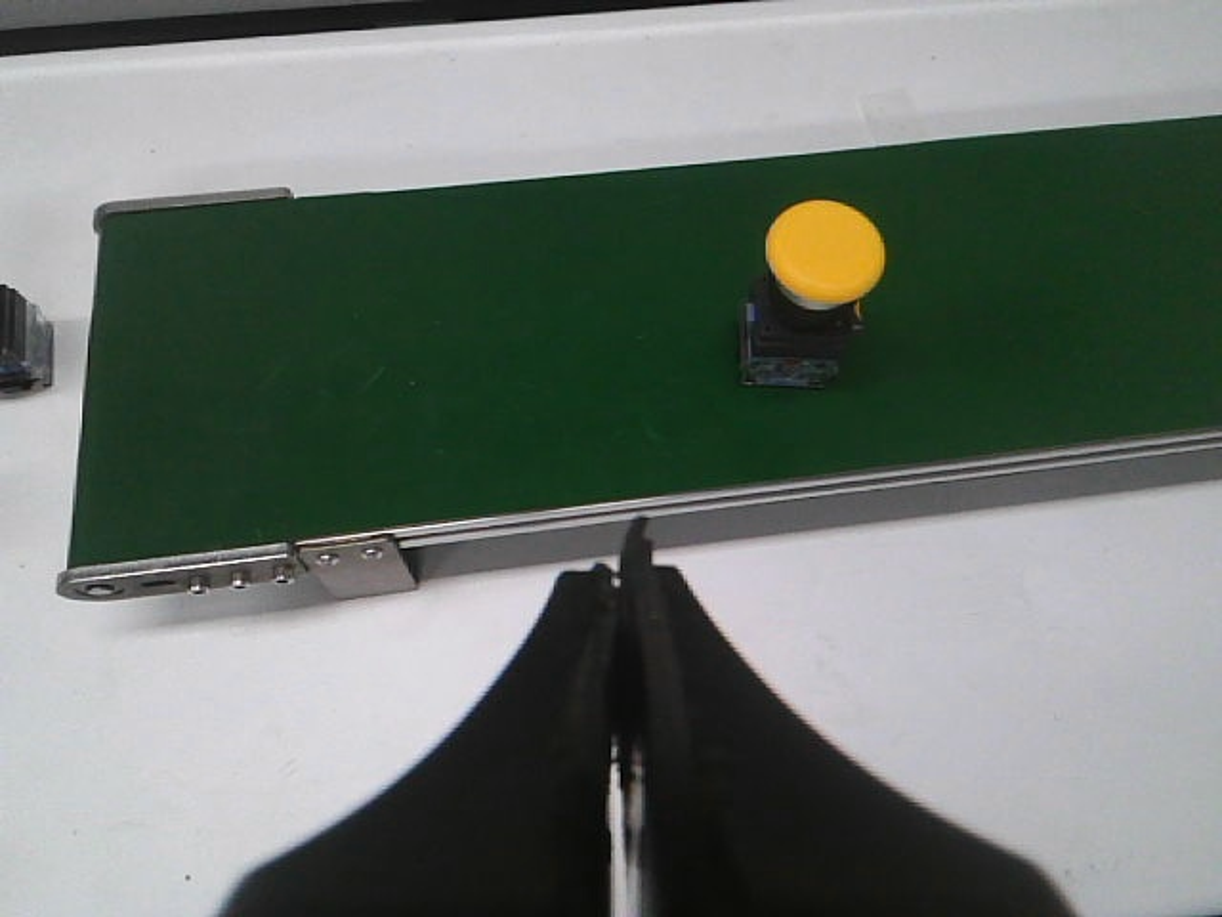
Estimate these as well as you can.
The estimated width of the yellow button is 4 cm.
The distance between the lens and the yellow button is 31 cm.
